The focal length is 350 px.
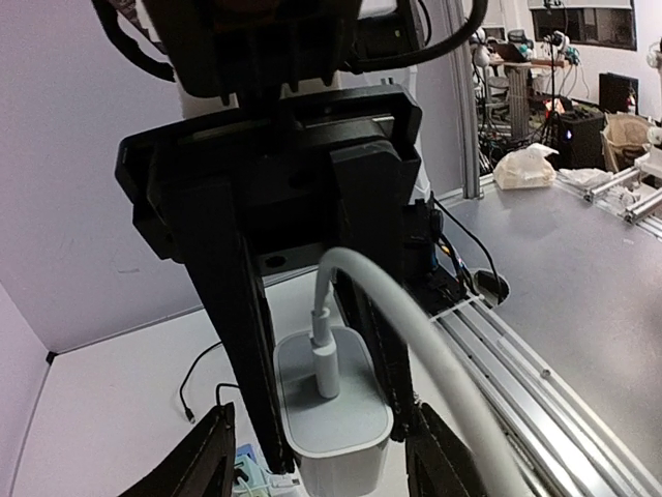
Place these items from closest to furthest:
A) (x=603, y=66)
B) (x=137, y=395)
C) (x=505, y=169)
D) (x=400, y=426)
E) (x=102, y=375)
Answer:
1. (x=400, y=426)
2. (x=137, y=395)
3. (x=102, y=375)
4. (x=505, y=169)
5. (x=603, y=66)

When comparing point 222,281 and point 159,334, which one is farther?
point 159,334

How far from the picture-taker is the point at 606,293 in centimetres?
41.8

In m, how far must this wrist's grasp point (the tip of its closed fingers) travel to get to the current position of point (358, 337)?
0.029

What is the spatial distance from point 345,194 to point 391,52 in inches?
15.16

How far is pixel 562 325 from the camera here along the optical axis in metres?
0.403

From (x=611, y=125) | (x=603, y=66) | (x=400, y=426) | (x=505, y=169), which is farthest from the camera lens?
(x=603, y=66)

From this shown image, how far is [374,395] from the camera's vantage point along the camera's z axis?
8.3cm

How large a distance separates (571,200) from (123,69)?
3.035ft

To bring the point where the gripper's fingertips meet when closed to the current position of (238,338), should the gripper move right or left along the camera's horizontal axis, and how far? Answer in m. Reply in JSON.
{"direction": "left", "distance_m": 0.019}

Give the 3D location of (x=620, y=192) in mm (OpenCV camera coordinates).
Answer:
(682, -115, 598)

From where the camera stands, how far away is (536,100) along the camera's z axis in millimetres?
3179

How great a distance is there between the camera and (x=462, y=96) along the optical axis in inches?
25.53

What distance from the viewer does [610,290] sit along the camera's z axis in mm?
421

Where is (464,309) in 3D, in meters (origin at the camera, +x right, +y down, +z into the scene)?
(0.212, 0.098, 0.485)

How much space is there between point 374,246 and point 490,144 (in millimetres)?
3131

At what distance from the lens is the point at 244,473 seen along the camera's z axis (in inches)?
11.02

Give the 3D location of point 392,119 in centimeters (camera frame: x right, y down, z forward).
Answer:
(2.3, -4.0, 10.8)

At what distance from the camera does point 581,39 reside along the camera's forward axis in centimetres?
318.5

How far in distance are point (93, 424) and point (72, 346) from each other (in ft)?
0.959

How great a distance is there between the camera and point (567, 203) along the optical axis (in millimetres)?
648

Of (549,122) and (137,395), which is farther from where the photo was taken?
(549,122)

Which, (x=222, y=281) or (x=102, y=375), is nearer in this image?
(x=222, y=281)

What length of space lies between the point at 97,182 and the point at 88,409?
39.5cm

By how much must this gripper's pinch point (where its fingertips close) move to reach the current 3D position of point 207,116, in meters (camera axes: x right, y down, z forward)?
(-0.035, -0.092, 0.008)

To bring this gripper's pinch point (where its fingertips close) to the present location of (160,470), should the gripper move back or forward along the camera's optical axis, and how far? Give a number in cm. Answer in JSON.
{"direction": "back", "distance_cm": 3.5}

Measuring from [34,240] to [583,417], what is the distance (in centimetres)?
90.7
